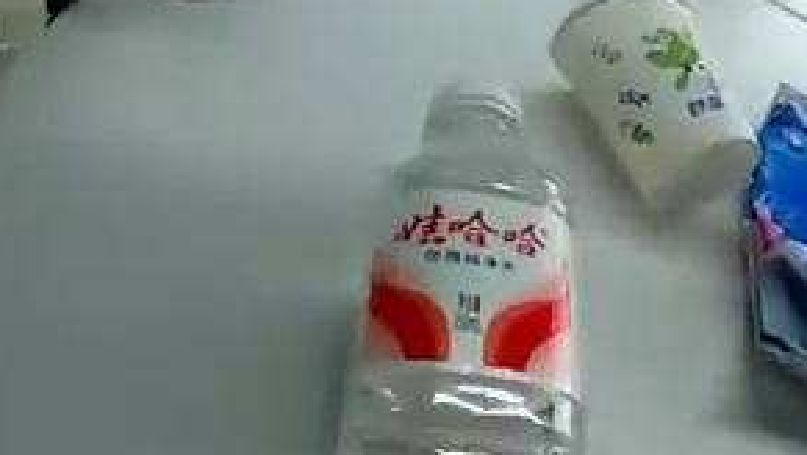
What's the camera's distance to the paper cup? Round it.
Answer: 21 centimeters.
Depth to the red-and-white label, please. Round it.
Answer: Close to 12 centimeters.
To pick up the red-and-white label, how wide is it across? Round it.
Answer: I'd put it at 4 centimeters.
